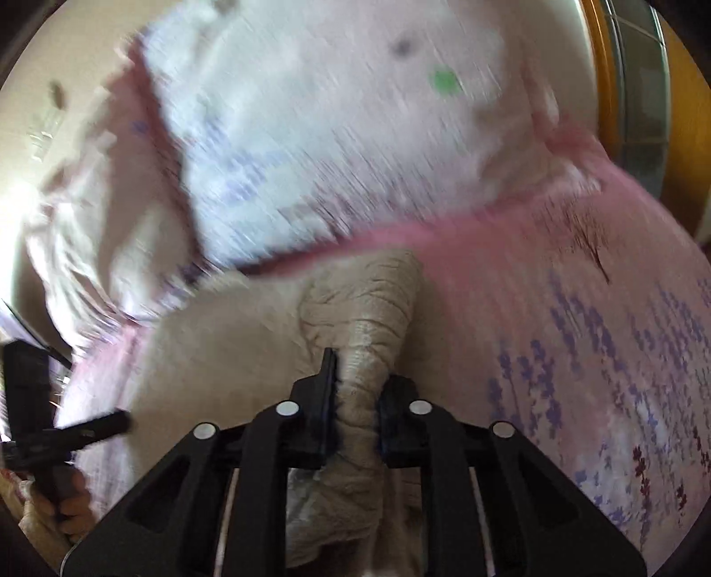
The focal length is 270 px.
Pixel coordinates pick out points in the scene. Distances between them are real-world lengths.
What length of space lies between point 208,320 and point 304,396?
14.7 centimetres

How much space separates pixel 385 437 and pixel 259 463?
0.120ft

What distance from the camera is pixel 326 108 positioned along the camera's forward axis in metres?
0.174

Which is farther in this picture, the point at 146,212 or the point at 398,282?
the point at 146,212

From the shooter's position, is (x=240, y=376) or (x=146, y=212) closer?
(x=240, y=376)

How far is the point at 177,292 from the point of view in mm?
286

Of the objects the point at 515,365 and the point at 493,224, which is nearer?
the point at 515,365

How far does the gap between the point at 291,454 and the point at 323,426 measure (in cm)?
1.3

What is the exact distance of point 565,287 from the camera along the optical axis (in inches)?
6.23

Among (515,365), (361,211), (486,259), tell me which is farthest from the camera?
(361,211)

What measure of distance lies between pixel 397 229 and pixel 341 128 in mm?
108

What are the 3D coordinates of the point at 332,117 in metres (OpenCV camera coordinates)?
(-0.017, -0.132, 0.178)

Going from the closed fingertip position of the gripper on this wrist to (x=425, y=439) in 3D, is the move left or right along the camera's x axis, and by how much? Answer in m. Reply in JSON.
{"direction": "right", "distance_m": 0.019}

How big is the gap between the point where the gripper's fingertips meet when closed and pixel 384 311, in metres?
0.030

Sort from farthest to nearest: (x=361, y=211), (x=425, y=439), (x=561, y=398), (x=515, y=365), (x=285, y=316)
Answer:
(x=361, y=211), (x=285, y=316), (x=515, y=365), (x=561, y=398), (x=425, y=439)

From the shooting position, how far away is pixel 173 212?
26.2 centimetres

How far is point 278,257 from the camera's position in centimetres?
27.7

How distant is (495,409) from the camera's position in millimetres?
132

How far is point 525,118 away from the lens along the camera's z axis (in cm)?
18.2

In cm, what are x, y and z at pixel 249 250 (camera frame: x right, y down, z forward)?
(-10.9, -4.1, 26.7)

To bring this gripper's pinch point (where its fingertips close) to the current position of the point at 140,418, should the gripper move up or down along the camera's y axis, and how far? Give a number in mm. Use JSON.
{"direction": "down", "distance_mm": 63}

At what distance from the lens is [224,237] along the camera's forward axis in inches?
10.42

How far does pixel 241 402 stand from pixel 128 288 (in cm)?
27.6

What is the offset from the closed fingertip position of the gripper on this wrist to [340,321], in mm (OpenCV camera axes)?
(-9, -20, 15)

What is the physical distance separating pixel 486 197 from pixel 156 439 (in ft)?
1.082

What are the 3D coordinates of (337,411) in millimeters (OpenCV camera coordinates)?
(-6, 42, 87)

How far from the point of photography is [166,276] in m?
0.273
